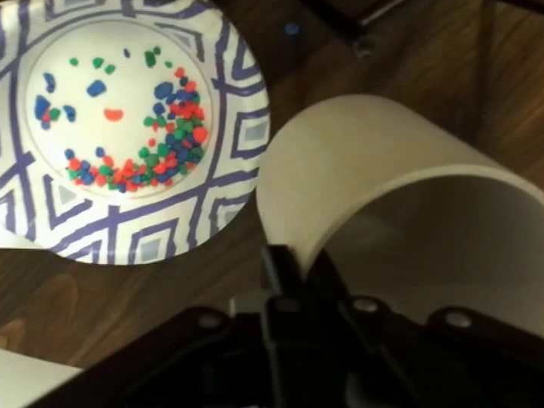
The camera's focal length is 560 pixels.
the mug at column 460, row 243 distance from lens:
216 millimeters
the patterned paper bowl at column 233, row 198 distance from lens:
296 millimeters
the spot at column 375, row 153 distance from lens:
168 millimeters
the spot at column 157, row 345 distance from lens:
108 millimeters
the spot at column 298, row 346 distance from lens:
105 millimeters
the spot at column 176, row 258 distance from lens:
349 millimeters
